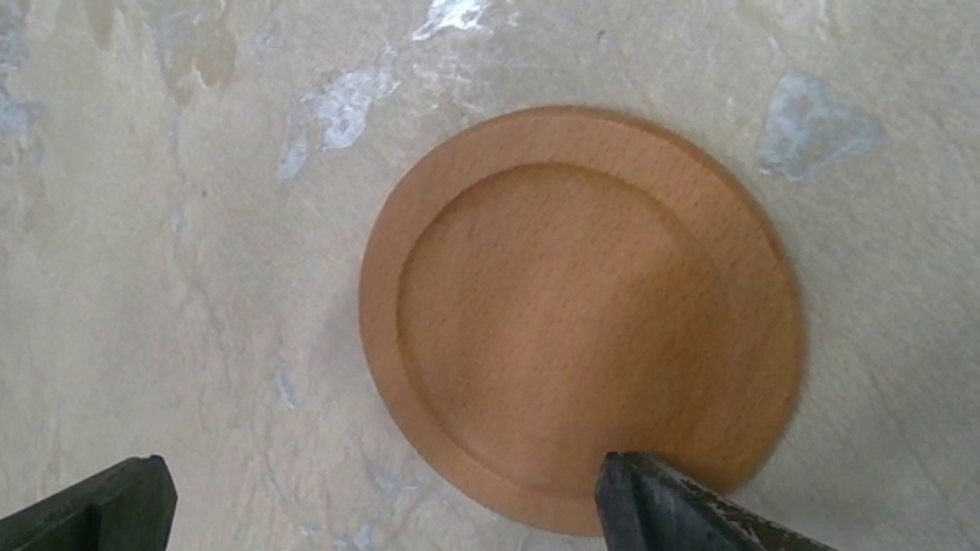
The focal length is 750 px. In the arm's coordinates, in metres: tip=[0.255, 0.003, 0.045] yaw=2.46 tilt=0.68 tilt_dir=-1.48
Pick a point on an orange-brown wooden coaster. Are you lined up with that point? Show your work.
Orange-brown wooden coaster: pixel (583, 332)
Where the gripper would land if lowered vertically: (453, 420)
Error right in the picture ≈ 0.028 m
Error up in the picture ≈ 0.025 m
Picture right, in the arm's axes = (cos(yaw), sin(yaw)) = (cos(2.46), sin(2.46)) = (-0.777, 0.630)
Picture up, in the arm's axes = (-sin(yaw), cos(yaw)) = (-0.630, -0.777)
Move = error right × picture right + error up × picture up = 0.028 × (-0.777, 0.630) + 0.025 × (-0.630, -0.777) = (-0.038, -0.002) m
New position = tip + move = (0.255, 0.003) + (-0.038, -0.002) = (0.217, 0.001) m
Length of the move = √((-0.038)² + (-0.002)²) = 0.038 m
Lined up (within 0.02 m)? 0.038 ≥ 0.02, so no
